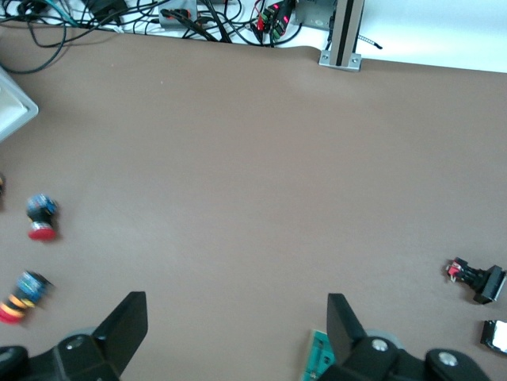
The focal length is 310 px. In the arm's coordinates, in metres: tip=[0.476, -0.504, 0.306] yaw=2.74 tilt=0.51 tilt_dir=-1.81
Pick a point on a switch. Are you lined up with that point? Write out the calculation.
Switch: pixel (318, 358)
Where the gripper would land: (271, 322)
Offset right in the image ≈ 0.063 m
Offset up in the image ≈ -0.045 m
Image right, in the arm's axes = (cos(yaw), sin(yaw)) = (cos(2.74), sin(2.74)) = (-0.920, 0.391)
Image up, in the arm's axes = (-sin(yaw), cos(yaw)) = (-0.391, -0.920)
Move = offset right · image right + offset up · image up = 0.063 · (-0.920, 0.391) + (-0.045) · (-0.391, -0.920) = (-0.040, 0.066) m
Goal = tip + move = (0.476, -0.504) + (-0.040, 0.066) = (0.436, -0.438) m
Length of the move = √((-0.040)² + 0.066²) = 0.077 m
Lined up (within 0.02 m)? 0.077 ≥ 0.02, so no
